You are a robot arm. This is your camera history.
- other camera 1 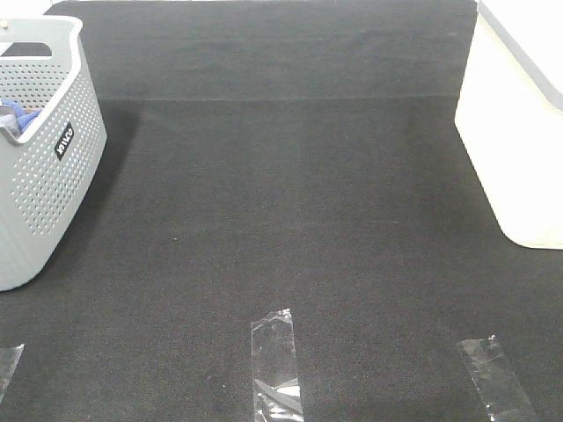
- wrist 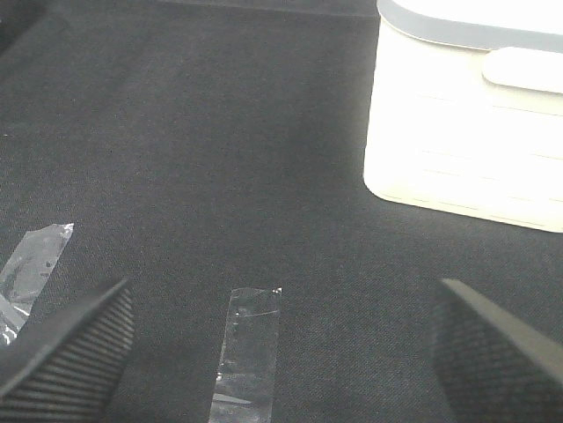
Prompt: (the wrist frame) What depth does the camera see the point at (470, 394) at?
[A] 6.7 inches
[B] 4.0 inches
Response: [B]

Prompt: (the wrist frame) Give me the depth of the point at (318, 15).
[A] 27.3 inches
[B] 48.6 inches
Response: [A]

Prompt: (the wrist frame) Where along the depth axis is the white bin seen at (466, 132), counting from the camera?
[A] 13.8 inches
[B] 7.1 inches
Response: [A]

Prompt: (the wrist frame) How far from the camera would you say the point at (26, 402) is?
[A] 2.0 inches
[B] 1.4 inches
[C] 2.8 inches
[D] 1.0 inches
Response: [C]

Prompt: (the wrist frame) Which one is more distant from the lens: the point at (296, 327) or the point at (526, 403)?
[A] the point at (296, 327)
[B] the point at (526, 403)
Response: [A]

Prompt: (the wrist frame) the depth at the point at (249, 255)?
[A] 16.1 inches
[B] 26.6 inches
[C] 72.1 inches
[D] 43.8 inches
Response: [A]

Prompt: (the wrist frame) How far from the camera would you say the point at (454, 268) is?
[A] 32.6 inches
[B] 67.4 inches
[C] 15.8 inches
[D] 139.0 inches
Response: [C]

